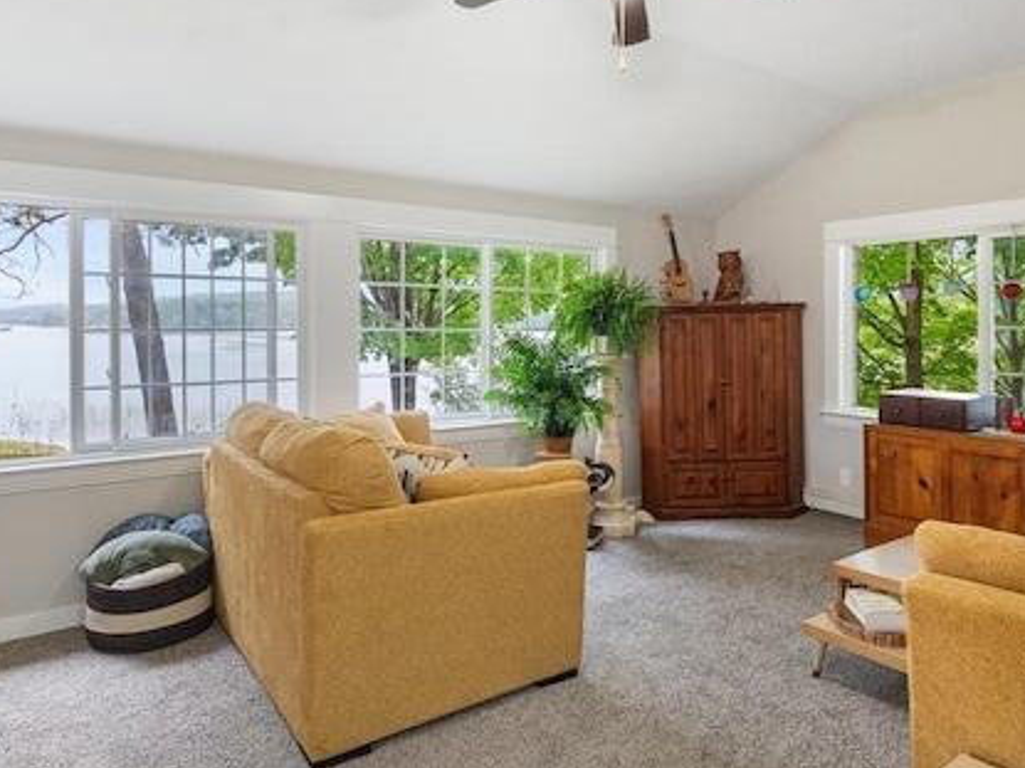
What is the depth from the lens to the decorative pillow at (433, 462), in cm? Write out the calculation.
Edge pixels: (401, 488), (468, 455)
Physical size parallel to the image plane ≈ 27.5 cm
Size in the image = √((468 − 401)² + (488 − 455)²) = 75 px
Focal length ≈ 710 px
Depth = focal length × physical size / size in the image = 710 × 27.5 / 75 = 260.3 cm
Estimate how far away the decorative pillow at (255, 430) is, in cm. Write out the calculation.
Edge pixels: (222, 437), (296, 416)
Physical size parallel to the image plane ≈ 31.1 cm
Size in the image = √((296 − 222)² + (437 − 416)²) = 77 px
Depth = focal length × physical size / size in the image = 710 × 31.1 / 77 = 286.8 cm
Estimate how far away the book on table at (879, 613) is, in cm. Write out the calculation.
Edge pixels: (843, 603), (906, 621)
Physical size parallel to the image plane ≈ 22.2 cm
Size in the image = √((906 − 843)² + (621 − 603)²) = 66 px
Depth = focal length × physical size / size in the image = 710 × 22.2 / 66 = 238.8 cm
